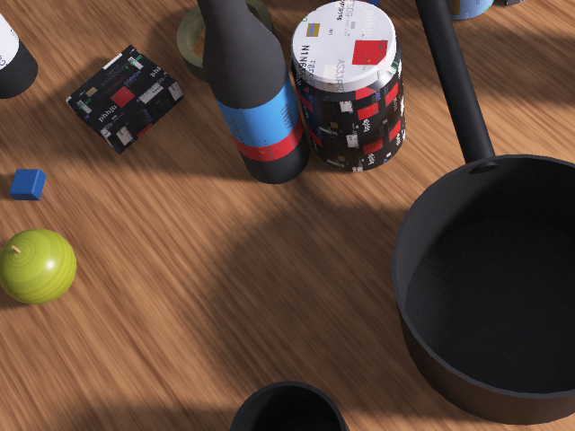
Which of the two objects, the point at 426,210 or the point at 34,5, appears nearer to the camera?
the point at 426,210

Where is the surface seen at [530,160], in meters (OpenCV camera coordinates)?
(0.169, -0.038, 0.502)

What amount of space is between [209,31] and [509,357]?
31.8 cm

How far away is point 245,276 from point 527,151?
0.853 feet

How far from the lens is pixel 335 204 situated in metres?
0.619

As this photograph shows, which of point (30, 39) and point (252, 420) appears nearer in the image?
point (252, 420)

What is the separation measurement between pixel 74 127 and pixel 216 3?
0.990 ft

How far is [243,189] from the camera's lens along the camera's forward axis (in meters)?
0.642

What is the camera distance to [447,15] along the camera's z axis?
0.545m

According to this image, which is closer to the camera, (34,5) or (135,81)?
(135,81)

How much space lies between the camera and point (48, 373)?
595 mm

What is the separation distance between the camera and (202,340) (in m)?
0.584

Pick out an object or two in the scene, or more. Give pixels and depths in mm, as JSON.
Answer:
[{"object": "jar", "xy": [349, 84], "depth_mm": 520}]

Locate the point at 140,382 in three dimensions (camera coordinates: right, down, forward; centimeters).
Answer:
(-11.8, 13.4, 57.7)

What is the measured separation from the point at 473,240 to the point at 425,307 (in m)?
0.069

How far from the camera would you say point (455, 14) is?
673mm

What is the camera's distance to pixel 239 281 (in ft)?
1.975

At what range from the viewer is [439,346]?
544 mm
